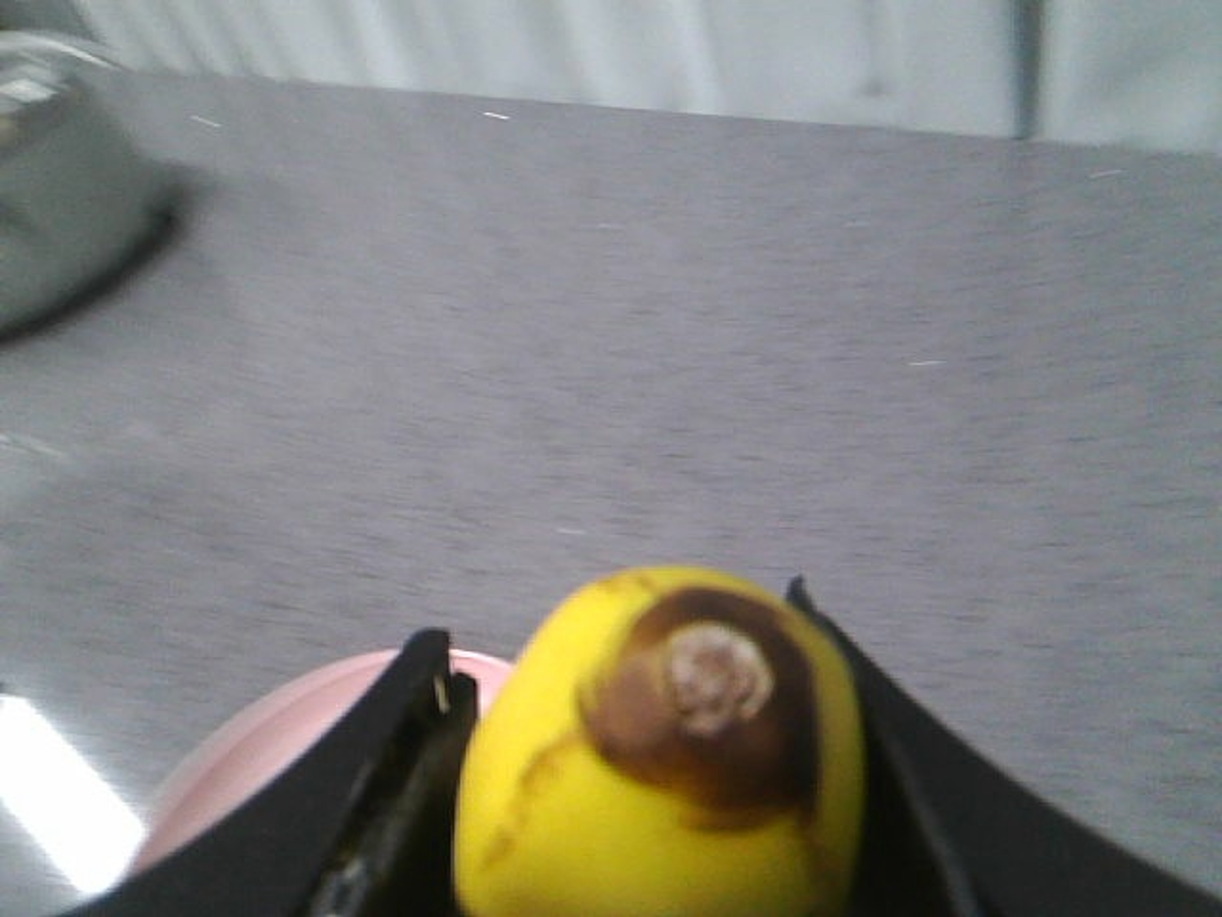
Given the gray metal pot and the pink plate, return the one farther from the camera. The gray metal pot.
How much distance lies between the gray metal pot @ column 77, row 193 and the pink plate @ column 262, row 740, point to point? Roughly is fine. ~507 mm.
